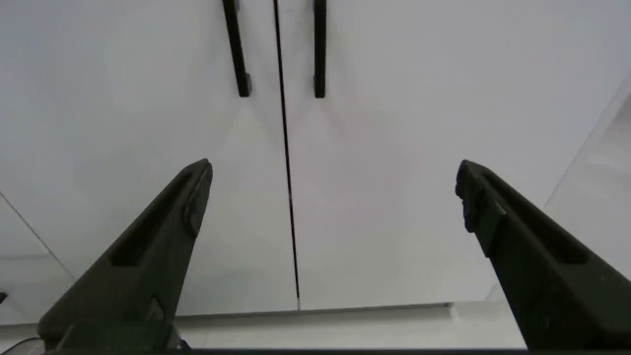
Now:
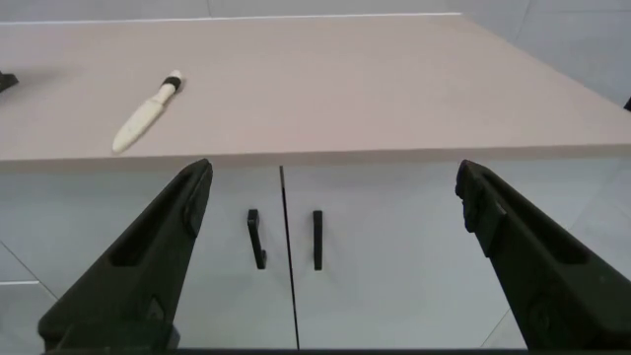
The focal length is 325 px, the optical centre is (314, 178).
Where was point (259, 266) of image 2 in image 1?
[242, 94]
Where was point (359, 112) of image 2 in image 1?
out of view
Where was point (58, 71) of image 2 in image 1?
out of view
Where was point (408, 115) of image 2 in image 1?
out of view
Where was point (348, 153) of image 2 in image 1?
out of view
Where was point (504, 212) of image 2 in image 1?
on the gripper
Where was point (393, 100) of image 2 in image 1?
out of view
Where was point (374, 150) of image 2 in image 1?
out of view
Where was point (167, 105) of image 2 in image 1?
out of view
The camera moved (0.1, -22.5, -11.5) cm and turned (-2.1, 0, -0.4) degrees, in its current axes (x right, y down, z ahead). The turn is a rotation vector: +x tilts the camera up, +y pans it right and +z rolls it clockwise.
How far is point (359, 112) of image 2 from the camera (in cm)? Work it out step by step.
Same point in image 1: out of view, so can't triangulate
Depth ~ 41.2 cm
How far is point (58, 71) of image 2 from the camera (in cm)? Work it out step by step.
Same point in image 1: out of view, so can't triangulate
Depth ~ 51.2 cm
